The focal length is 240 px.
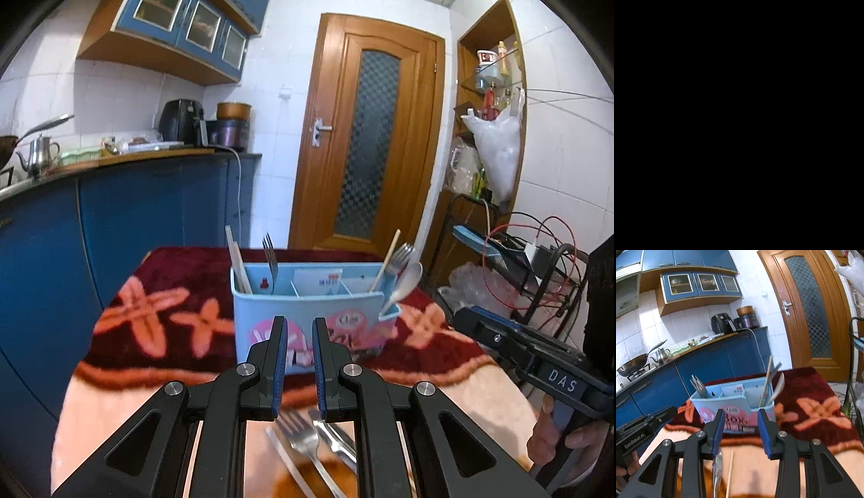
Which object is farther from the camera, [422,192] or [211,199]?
[422,192]

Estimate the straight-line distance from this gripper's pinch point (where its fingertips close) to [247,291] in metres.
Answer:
0.11

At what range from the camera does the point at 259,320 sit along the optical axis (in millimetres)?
203

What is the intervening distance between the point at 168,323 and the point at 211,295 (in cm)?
9.0

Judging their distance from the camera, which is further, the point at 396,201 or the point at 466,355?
the point at 396,201

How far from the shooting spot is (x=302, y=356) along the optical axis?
233mm

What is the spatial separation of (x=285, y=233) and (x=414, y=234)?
88.1 centimetres

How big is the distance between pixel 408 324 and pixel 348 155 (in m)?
1.21

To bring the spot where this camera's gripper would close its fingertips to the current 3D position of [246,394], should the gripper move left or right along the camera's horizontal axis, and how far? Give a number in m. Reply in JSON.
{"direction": "left", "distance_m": 0.018}

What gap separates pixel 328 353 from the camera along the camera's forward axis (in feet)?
0.29

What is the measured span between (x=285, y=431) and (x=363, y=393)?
14.7 centimetres

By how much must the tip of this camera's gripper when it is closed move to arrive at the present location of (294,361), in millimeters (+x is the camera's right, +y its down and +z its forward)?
(-7, 69, 104)

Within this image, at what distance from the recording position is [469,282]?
1.567 ft

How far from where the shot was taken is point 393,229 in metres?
1.46

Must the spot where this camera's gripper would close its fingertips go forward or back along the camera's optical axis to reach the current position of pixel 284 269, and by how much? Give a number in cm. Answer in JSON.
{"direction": "forward", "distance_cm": 12.4}

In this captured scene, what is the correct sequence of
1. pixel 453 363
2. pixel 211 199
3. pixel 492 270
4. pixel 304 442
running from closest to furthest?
pixel 304 442, pixel 453 363, pixel 492 270, pixel 211 199

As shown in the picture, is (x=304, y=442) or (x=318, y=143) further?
(x=318, y=143)

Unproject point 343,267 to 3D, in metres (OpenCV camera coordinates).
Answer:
(0.048, 0.005, 0.273)

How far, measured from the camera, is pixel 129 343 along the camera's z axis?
22.4cm

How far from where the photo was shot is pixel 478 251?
17.06 inches

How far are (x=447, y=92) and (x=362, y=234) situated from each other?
1174mm

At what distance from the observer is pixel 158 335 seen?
24.9 cm

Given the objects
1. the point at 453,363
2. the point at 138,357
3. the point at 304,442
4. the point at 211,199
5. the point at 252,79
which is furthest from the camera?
the point at 252,79

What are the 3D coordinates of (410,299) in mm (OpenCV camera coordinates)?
(204, 70, 412)

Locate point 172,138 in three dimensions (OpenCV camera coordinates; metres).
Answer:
(-0.626, -0.597, 0.911)

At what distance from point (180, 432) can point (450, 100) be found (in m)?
1.76

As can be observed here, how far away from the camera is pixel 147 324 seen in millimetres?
257
